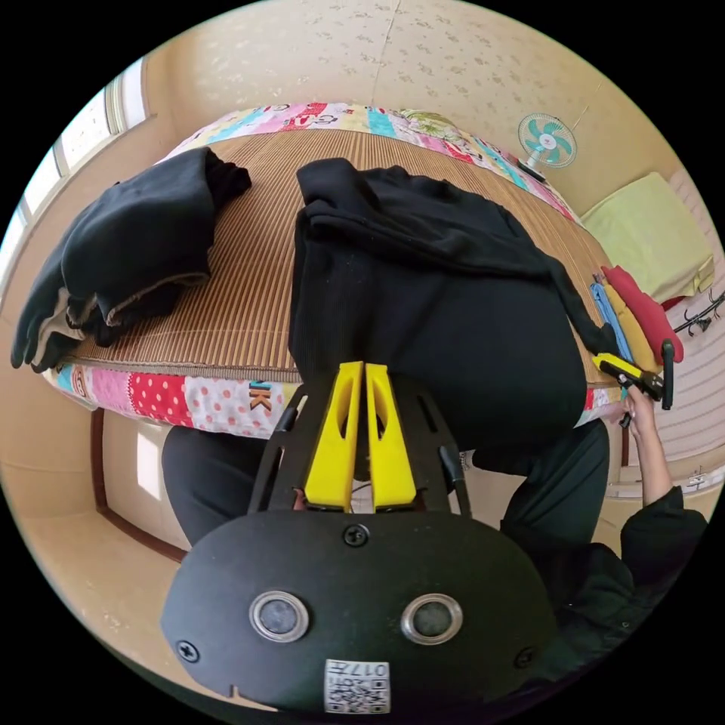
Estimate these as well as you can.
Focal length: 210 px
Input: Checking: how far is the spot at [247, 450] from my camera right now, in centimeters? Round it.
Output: That's 24 cm.
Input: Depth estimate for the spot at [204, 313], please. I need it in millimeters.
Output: Close to 221 mm.
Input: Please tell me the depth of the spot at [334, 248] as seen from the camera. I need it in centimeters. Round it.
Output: It's 26 cm away.
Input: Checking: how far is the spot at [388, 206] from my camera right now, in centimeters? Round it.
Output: Around 33 cm.
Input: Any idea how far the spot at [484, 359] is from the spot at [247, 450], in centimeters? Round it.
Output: 34 cm
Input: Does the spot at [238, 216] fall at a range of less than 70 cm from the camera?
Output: Yep
